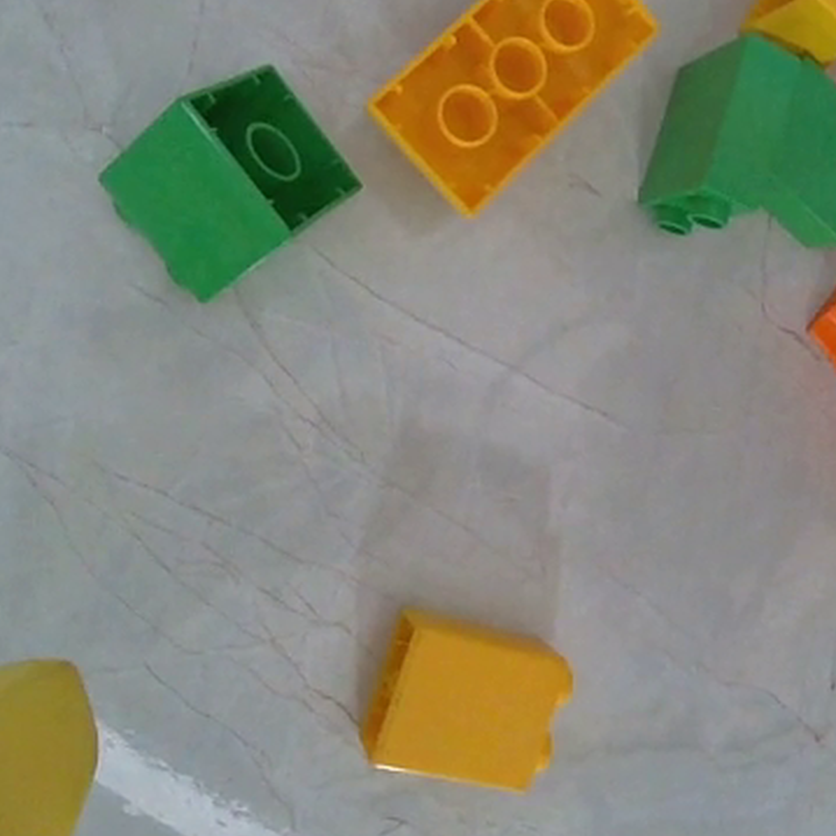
Prompt: If objects are stored in an array ordered by image column, with index 0 at the left, which gets index 0: the lone yellow brick near (466, 699) or the green brick near (231, 180)?
Response: The green brick

Prompt: If a sheet were pulled sideways across the picture so it covered the long yellow brick near (513, 61) before the green brick near (231, 180), which side would it come from, left or right?
Response: Right

